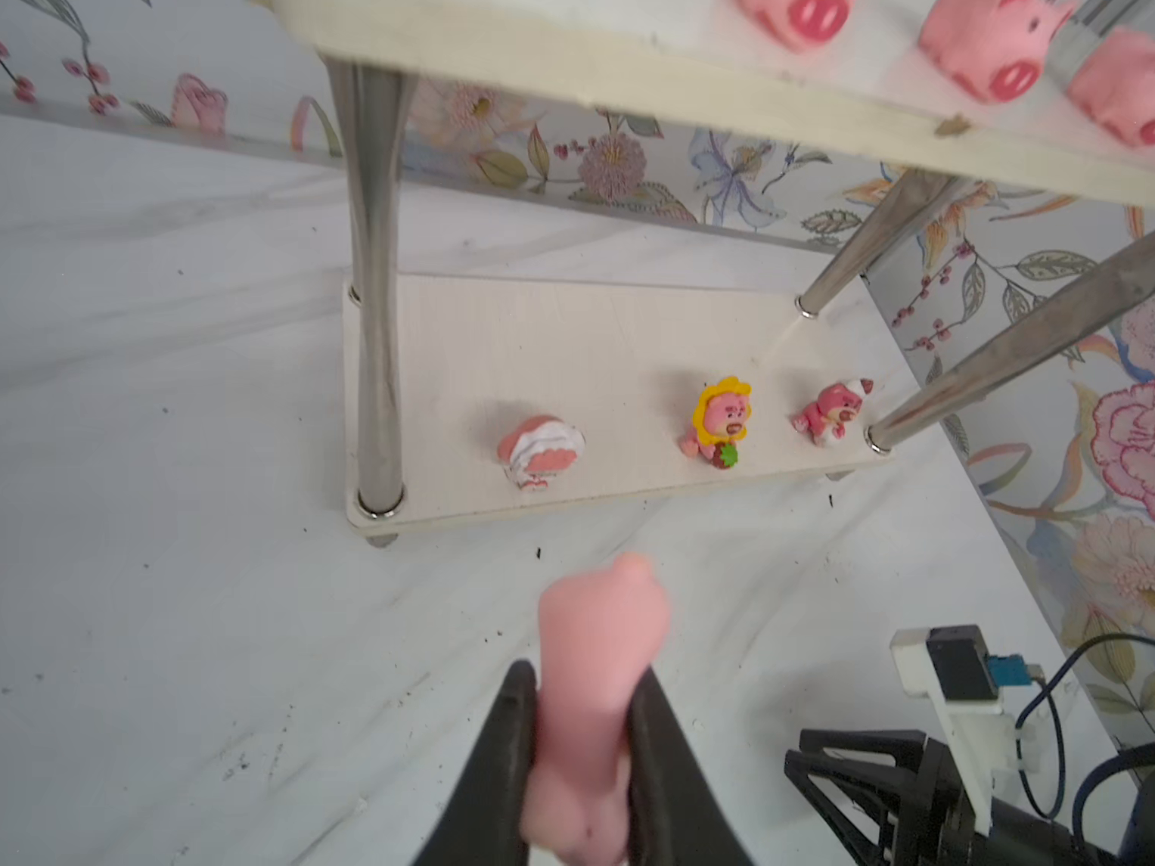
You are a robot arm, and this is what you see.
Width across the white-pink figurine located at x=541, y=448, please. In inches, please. 2.0
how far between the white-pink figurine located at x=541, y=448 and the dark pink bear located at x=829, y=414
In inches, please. 10.9
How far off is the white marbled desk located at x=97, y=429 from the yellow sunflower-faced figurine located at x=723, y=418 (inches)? 17.6
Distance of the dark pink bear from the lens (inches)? 17.7
